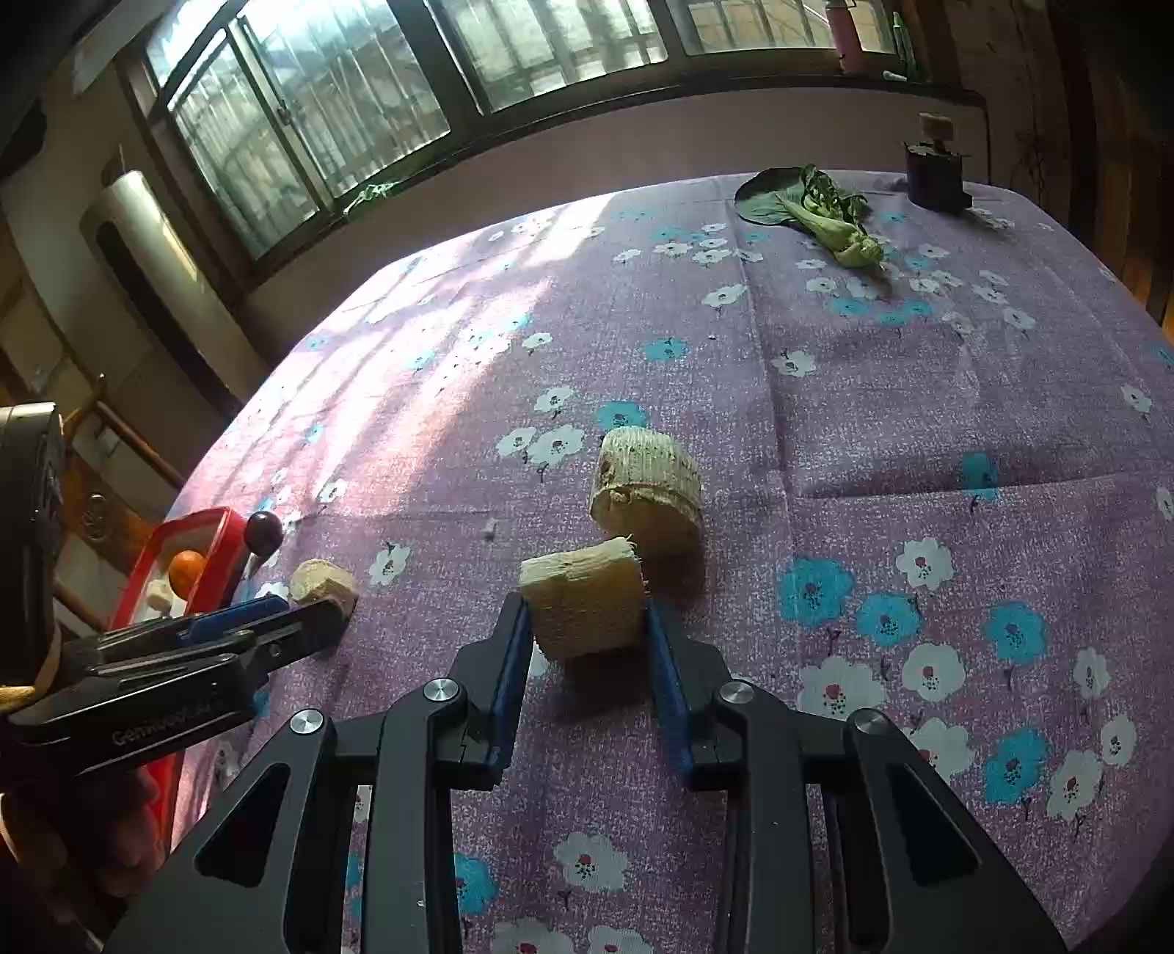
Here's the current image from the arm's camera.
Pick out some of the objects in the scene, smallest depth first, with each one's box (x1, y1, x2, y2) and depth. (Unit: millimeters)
- dark round knob: [244, 511, 283, 563]; 223 mm
- green leafy vegetable: [734, 165, 883, 267]; 257 mm

